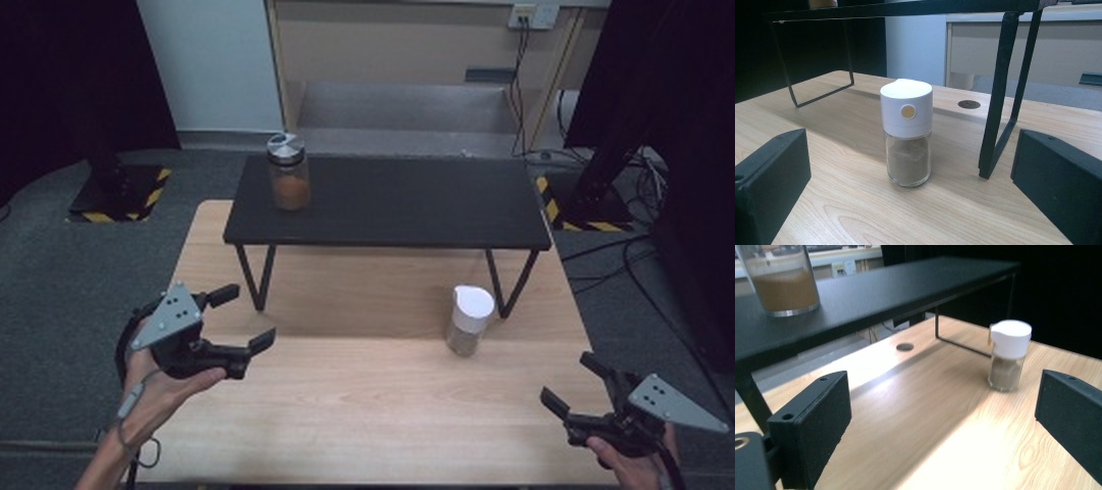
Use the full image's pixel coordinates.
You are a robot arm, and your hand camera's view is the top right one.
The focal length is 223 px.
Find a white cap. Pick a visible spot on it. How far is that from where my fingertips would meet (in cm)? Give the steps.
Where the fingertips would meet: pixel (908, 135), depth ≈ 11.2 cm
White cap: pixel (907, 132), depth ≈ 28.6 cm
Ahead = object depth - fingertip depth = 28.6 - 11.2 = 17.4 cm
Right of the fingertips ≈ 1.3 cm
Down from the fingertips ≈ 0.6 cm
Straight-line distance = √(ahead² + right² + down²) = √(17.4² + 1.3² + 0.6²) = 17.5 cm
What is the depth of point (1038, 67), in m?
1.469
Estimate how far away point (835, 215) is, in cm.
29.8
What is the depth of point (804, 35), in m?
1.148
